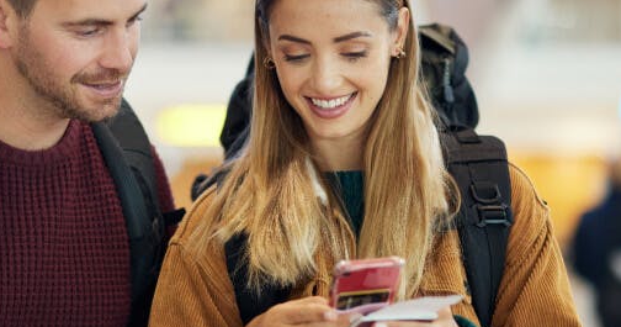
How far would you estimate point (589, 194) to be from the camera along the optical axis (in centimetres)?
3122

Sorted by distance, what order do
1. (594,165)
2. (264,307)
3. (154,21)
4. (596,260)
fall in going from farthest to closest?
(594,165), (154,21), (596,260), (264,307)

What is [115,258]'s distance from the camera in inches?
86.4

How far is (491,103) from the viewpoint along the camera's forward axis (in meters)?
24.4

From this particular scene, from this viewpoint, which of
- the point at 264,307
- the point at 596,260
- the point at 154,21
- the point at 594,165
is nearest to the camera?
the point at 264,307

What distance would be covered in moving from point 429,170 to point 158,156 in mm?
691

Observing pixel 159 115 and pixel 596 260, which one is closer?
pixel 596 260

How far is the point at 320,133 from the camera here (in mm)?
2083

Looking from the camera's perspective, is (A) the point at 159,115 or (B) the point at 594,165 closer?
(A) the point at 159,115

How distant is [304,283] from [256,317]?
8.9 inches

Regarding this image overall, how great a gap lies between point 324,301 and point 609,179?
665 centimetres

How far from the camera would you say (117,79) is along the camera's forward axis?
2.10m

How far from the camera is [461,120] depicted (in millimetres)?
2384

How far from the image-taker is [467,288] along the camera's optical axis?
2.10 metres

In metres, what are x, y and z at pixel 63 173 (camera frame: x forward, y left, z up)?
(2.20, 0.39, -0.02)

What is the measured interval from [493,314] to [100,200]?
65cm

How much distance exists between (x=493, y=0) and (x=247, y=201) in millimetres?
9809

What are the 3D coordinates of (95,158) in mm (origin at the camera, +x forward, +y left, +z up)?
(2283, 355, 8)

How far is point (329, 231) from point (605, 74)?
2475cm

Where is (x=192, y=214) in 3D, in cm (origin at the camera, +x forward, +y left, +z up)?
(215, 18, -8)

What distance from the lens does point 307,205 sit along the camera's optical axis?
2061 millimetres

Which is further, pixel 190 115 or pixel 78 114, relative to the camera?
pixel 190 115

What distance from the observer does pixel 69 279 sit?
6.96 feet
